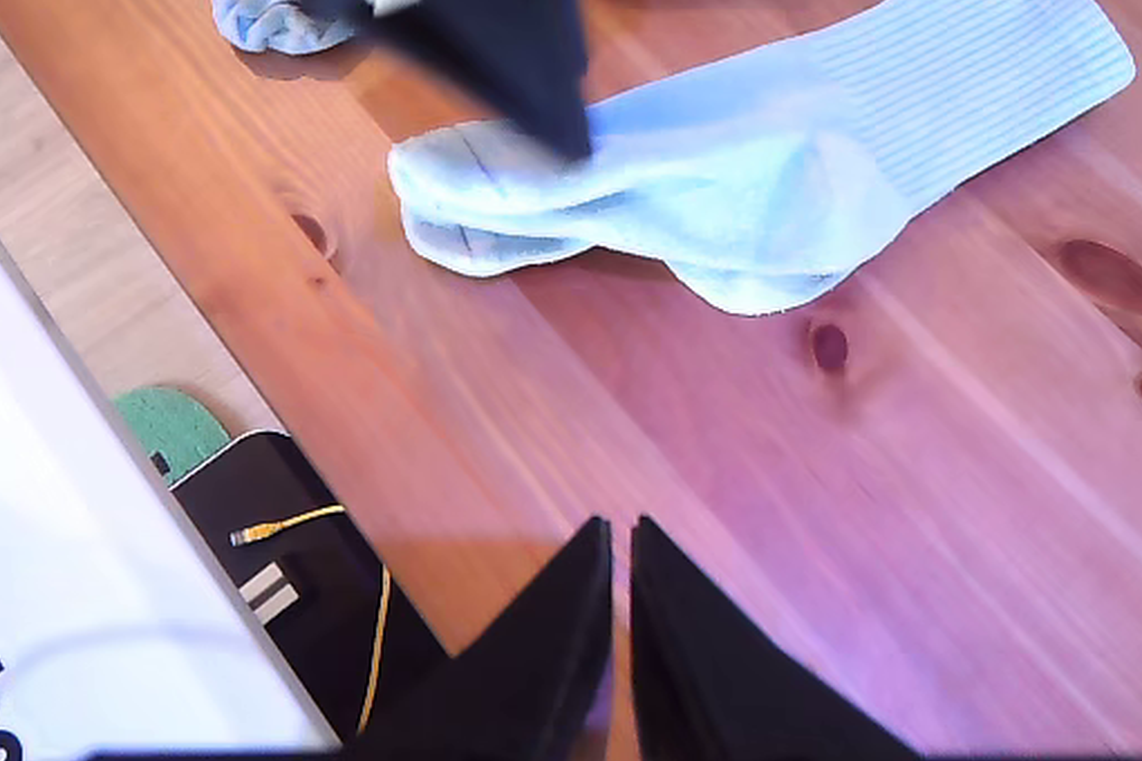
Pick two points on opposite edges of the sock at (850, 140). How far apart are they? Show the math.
Physical size ≈ 23.0 cm
Edge pixels: (457, 272), (1124, 49)
Size in the image = √((1124 - 457)² + (272 - 49)²) = 703 px
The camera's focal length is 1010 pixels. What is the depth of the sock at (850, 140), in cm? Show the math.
Distance from the camera = focal length · physical size / size in the image = 1010 · 23.0 / 703 = 33.0 cm
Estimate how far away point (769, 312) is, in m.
0.328
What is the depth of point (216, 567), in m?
0.302
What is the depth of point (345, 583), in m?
0.933
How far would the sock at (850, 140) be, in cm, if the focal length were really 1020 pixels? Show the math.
Distance from the camera = focal length · physical size / size in the image = 1020 · 23.0 / 703 = 33.4 cm
